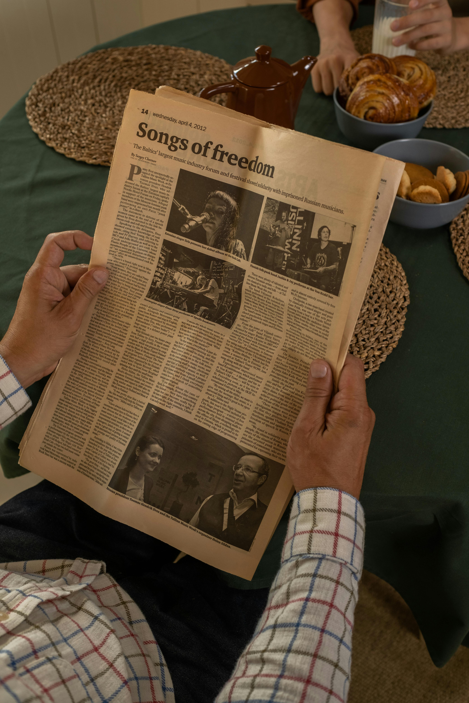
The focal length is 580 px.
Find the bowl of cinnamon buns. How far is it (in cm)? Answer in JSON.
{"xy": [384, 98], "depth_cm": 88.7}
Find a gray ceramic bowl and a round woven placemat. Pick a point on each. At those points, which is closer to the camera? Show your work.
Gray ceramic bowl: at (376, 129), depth ≈ 90.6 cm
Round woven placemat: at (105, 93), depth ≈ 105.3 cm
Depths: 90.6 < 105.3
Answer: gray ceramic bowl
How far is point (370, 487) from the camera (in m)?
0.680
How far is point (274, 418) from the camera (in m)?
0.689
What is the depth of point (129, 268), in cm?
73.8
